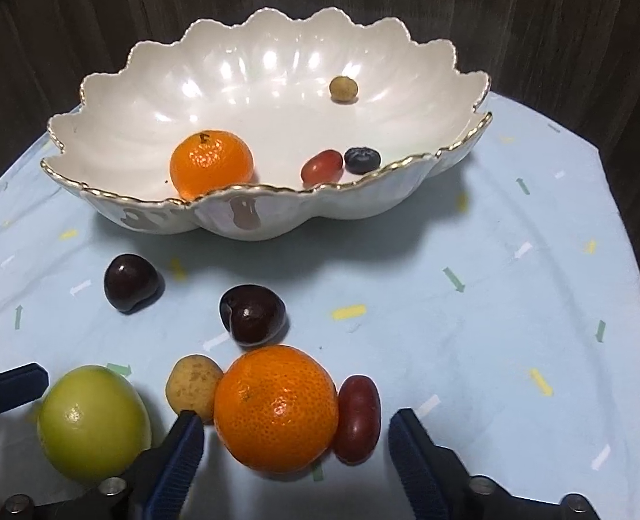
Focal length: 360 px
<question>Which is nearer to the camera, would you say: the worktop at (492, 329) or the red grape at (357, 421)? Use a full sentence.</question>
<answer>Of the worktop at (492, 329) and the red grape at (357, 421), nearest the camera position is the red grape.</answer>
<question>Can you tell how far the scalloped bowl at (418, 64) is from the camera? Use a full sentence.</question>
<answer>The scalloped bowl at (418, 64) sits 0.242 m from the camera.</answer>
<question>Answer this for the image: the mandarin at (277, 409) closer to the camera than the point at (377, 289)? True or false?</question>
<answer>true</answer>
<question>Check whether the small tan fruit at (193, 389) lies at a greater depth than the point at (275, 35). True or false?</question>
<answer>false</answer>
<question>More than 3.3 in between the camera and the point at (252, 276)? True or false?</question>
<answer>true</answer>
